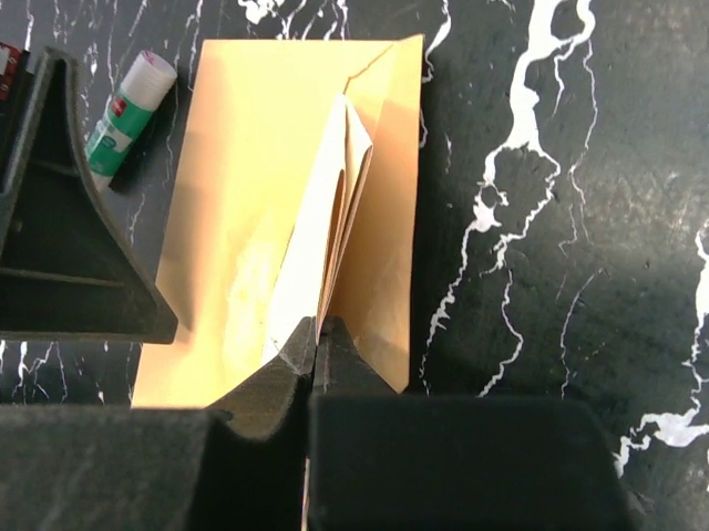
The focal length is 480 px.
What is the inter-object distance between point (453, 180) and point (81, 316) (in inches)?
6.01

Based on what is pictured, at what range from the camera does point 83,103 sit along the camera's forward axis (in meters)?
0.294

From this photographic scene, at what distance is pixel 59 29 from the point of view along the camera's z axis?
1.027 feet

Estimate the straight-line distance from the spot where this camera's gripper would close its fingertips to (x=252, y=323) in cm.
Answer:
7.1

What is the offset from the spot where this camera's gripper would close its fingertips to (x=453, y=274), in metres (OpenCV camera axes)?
(0.045, -0.016, 0.017)

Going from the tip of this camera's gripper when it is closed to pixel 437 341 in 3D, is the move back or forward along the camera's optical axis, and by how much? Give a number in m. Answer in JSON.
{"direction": "forward", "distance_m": 0.019}

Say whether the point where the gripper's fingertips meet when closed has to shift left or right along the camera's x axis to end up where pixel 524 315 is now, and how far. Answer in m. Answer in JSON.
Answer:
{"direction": "right", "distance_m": 0.065}

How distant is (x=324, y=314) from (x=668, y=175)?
0.104m

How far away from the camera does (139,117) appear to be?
0.246 metres

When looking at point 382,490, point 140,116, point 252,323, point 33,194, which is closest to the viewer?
point 382,490

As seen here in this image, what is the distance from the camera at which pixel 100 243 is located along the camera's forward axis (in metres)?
0.188

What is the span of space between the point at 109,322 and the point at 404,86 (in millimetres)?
151

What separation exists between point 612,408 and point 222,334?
15.8cm

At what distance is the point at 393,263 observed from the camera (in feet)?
0.559

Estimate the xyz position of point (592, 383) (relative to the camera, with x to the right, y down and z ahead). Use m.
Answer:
(0.070, 0.035, 0.142)

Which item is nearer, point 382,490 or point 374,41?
point 382,490

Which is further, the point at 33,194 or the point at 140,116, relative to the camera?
the point at 140,116

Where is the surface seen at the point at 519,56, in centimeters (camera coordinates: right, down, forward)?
(5.3, -6.8, 15.7)

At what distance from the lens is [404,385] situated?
0.165 m

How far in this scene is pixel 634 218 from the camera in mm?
138

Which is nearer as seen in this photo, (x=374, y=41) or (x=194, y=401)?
(x=374, y=41)

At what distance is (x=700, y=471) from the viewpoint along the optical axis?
0.128 metres

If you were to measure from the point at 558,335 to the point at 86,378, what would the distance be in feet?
0.868

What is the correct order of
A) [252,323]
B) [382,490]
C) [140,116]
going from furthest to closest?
[140,116] → [252,323] → [382,490]

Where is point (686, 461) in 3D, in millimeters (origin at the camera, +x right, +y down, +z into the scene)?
(90, 53, 130)

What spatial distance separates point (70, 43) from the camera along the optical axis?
0.305 metres

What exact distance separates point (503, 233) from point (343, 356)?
79 millimetres
